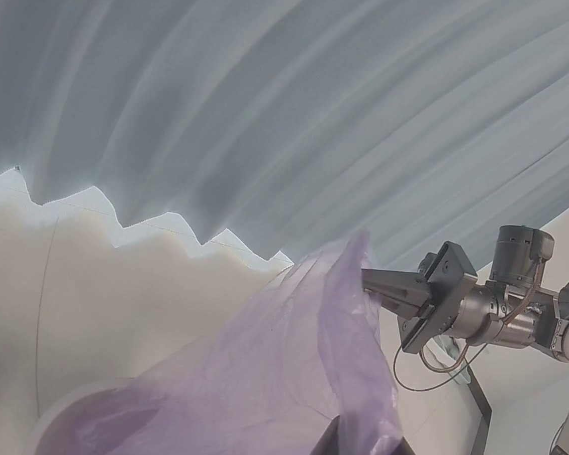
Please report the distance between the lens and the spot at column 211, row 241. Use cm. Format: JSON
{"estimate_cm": 80.9}

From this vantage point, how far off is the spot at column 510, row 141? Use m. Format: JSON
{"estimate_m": 0.680}

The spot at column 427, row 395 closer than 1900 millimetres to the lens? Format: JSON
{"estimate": true}

